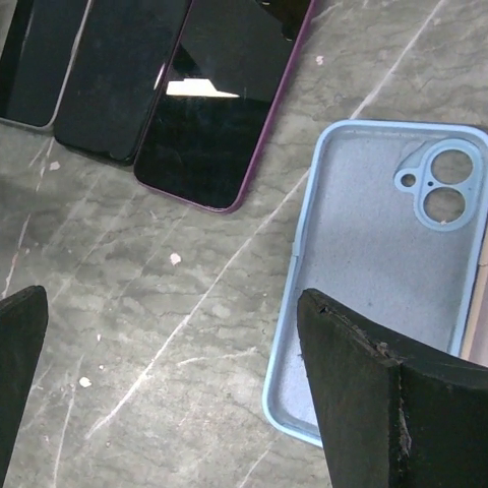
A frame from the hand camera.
Query: Identify whether the blue case at (385, 249) is left or right of the gripper in the image.
Result: Right
Query: how much further forward from the gripper tips to the blue case at (385, 249)
Result: About 48 mm
